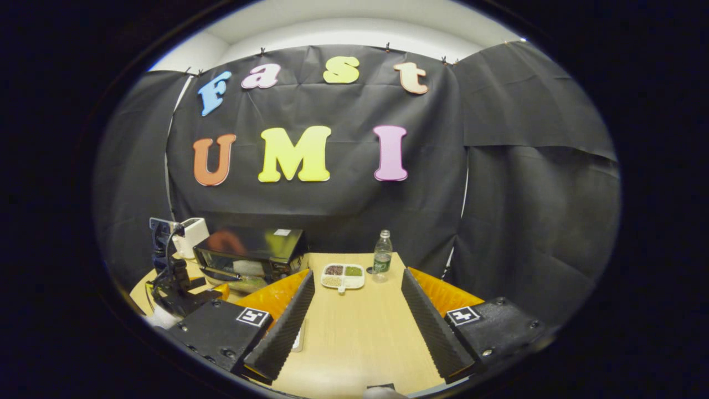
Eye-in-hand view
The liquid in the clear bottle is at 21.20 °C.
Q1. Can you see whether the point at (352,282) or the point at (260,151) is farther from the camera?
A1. the point at (260,151)

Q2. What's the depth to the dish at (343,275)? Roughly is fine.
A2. 0.65m

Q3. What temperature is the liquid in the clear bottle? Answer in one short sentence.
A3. The liquid in the clear bottle is at 21.20 °C.

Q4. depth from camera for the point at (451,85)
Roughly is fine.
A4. 0.71m

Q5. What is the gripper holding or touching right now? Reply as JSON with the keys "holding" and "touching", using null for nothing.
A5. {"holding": null, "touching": null}

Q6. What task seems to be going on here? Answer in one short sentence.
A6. A gripper seems to be getting ready to handle the things on the table, though the exact task isn't clear.

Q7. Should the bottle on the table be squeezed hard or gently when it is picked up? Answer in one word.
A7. Gently

